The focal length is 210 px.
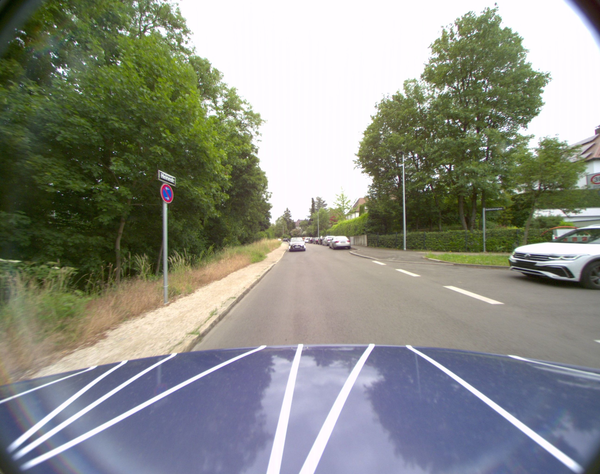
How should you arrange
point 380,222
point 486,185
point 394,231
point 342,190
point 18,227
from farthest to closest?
1. point 342,190
2. point 380,222
3. point 394,231
4. point 486,185
5. point 18,227

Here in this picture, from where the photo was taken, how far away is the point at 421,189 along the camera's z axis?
17091mm

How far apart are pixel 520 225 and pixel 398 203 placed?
1261cm

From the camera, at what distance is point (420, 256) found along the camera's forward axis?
45.0 ft

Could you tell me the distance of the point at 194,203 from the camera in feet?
24.6

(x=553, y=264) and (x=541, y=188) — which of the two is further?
(x=541, y=188)

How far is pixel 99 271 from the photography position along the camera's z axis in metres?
7.68

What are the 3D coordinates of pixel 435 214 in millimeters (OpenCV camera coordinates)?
(12318, -2303, 19321)

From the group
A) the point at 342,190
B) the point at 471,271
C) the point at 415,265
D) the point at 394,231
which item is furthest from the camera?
the point at 342,190

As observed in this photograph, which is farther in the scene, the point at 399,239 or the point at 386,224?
the point at 386,224

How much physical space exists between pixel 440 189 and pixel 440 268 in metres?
15.6

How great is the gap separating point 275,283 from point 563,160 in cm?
1253

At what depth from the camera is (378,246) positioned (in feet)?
68.1

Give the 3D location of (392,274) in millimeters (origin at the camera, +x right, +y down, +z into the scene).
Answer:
(3708, 1420, 8535)

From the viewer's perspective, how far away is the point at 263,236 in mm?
31438

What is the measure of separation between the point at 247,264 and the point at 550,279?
11.8 metres

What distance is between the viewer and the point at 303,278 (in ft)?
27.5

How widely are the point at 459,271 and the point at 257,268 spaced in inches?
356

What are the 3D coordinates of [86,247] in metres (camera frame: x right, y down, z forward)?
(-6.83, 0.25, 6.72)

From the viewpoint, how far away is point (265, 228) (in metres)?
48.8

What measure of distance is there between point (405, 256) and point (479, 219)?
586 inches

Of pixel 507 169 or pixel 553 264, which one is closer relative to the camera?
pixel 553 264

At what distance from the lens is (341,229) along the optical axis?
1390 inches
